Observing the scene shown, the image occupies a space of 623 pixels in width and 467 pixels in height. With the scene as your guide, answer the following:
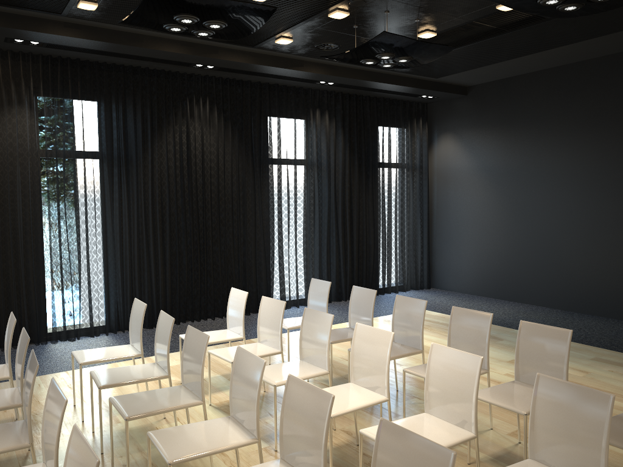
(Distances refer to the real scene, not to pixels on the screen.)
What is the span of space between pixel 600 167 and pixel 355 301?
464 cm

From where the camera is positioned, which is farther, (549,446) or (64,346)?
(64,346)

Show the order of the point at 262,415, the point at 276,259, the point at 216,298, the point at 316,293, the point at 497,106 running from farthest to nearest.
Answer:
1. the point at 497,106
2. the point at 276,259
3. the point at 216,298
4. the point at 316,293
5. the point at 262,415

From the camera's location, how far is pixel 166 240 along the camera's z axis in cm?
730

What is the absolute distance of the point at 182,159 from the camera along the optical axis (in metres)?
7.34

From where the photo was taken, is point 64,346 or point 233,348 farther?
point 64,346

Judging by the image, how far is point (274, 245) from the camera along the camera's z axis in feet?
27.4

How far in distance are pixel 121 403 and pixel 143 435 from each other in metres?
0.77

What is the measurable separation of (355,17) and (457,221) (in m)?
5.02

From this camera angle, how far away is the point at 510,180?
348 inches

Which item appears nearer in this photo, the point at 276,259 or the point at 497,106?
the point at 276,259

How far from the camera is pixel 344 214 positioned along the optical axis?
29.2 feet

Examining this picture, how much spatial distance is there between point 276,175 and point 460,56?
3116 mm

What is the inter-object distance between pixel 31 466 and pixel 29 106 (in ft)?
16.5

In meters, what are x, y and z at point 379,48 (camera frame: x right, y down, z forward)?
(0.71, -1.93, 5.61)

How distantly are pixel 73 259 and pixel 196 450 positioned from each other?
4.76m

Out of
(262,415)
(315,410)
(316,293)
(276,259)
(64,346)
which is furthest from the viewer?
(276,259)

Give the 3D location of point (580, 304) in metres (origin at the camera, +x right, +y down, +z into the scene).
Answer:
(3.96, 1.04, 7.95)

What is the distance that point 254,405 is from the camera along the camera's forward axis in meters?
2.88

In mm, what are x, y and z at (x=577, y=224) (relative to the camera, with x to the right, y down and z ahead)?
(3912, -139, 7930)

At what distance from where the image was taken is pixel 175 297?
743 cm

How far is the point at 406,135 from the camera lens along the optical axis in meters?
9.74

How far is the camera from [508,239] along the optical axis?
29.3 feet
